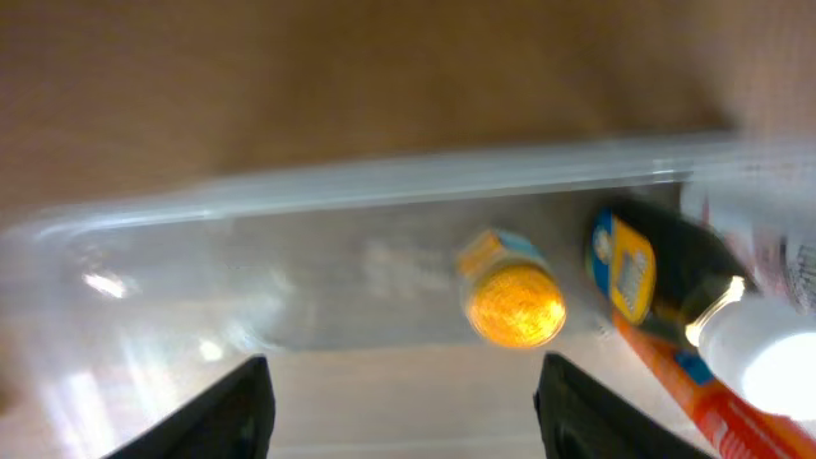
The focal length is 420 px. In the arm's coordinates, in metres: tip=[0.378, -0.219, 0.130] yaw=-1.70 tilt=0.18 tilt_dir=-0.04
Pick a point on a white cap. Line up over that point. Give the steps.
White cap: pixel (757, 337)
Spot straight below the gripper: (411, 223)
Gap right in the picture ~ 0.098 m
Gap up in the picture ~ 0.001 m
Picture right, in the arm's axes = (cos(yaw), sin(yaw)) = (cos(-1.70), sin(-1.70)) = (-0.129, -0.992)
Picture up, in the arm's axes = (-sin(yaw), cos(yaw)) = (0.992, -0.129)
Move = gap right * picture right + gap up * picture up = 0.098 * (-0.129, -0.992) + 0.001 * (0.992, -0.129) = (-0.012, -0.097) m
Target = tip + move = (0.378, -0.219) + (-0.012, -0.097) = (0.366, -0.316) m
Length of the move = sqrt((-0.012)**2 + (-0.097)**2) = 0.098 m
Lined up before the move (within 0.02 m)? 0.098 >= 0.02, so no
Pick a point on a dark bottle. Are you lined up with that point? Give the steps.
Dark bottle: pixel (664, 268)
Spot straight below the gripper: (411, 223)
Gap right in the picture ~ 0.096 m
Gap up in the picture ~ 0.003 m
Picture right, in the arm's axes = (cos(yaw), sin(yaw)) = (cos(-1.70), sin(-1.70)) = (-0.129, -0.992)
Picture up, in the arm's axes = (-sin(yaw), cos(yaw)) = (0.992, -0.129)
Move = gap right * picture right + gap up * picture up = 0.096 * (-0.129, -0.992) + 0.003 * (0.992, -0.129) = (-0.009, -0.096) m
Target = tip + move = (0.378, -0.219) + (-0.009, -0.096) = (0.369, -0.315) m
Length of the move = sqrt((-0.009)**2 + (-0.096)**2) = 0.096 m
Lined up (within 0.02 m)? 0.096 >= 0.02, so no
